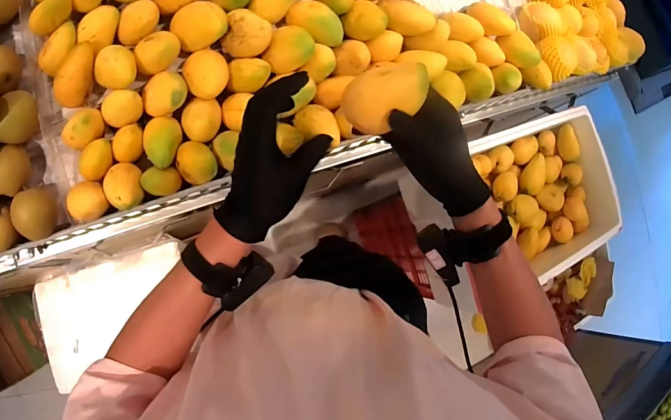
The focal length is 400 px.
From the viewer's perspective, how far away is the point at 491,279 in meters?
0.41

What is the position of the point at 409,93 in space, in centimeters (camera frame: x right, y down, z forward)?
(7.1, -10.8, 35.5)

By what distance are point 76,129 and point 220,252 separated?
1.059 ft

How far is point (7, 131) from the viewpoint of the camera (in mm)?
430

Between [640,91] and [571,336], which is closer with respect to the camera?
[571,336]

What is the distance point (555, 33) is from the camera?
722mm

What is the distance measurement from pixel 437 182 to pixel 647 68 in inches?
105.95

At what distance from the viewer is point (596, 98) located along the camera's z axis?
1.83m

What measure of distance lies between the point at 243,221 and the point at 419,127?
0.667 feet

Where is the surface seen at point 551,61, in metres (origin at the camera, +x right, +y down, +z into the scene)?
(0.469, -0.305, 0.711)

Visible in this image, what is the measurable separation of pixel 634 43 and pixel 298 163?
1016 mm

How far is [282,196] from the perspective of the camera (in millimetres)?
377

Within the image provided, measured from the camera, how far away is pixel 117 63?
1.512 feet

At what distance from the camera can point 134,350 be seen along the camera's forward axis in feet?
1.16

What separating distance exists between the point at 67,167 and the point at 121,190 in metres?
0.18

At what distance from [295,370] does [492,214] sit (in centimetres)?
25.8

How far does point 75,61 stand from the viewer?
0.44m

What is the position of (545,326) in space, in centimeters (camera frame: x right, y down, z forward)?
(23.6, 13.1, 38.4)

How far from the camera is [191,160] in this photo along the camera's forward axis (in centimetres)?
52.4
